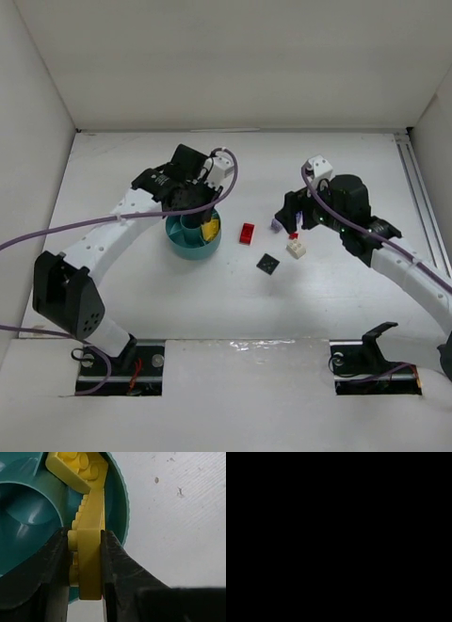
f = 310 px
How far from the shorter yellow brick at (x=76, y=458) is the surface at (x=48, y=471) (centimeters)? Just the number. 2.3
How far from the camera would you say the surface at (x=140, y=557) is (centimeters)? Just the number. 33.2
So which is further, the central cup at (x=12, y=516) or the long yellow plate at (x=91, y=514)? central cup
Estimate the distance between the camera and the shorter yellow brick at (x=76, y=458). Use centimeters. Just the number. 21.9
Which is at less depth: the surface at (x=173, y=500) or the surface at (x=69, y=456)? surface at (x=69, y=456)
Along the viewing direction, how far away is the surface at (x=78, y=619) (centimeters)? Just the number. 35.4
